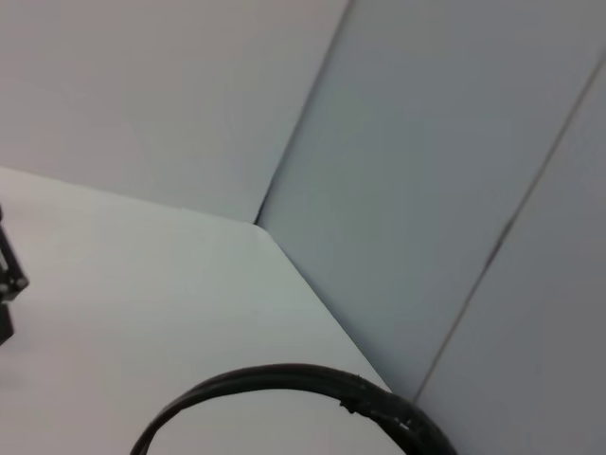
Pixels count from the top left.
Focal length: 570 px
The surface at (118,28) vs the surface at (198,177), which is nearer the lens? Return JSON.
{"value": "surface at (118,28)"}
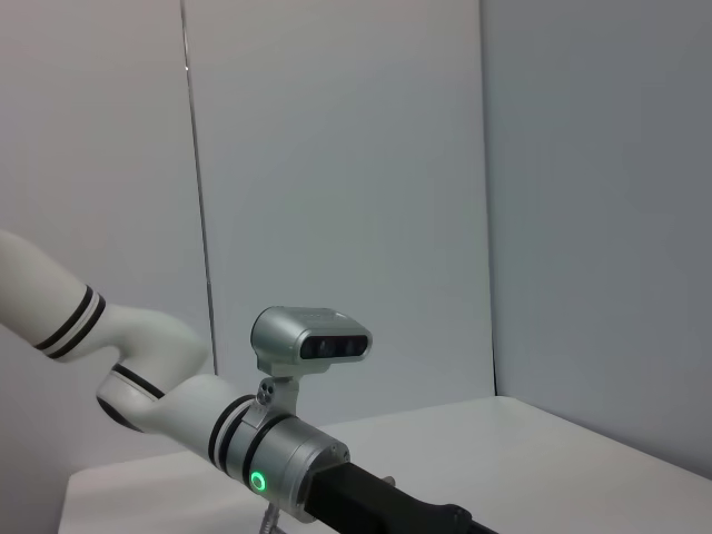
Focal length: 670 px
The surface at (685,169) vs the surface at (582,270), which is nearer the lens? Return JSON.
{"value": "surface at (685,169)"}
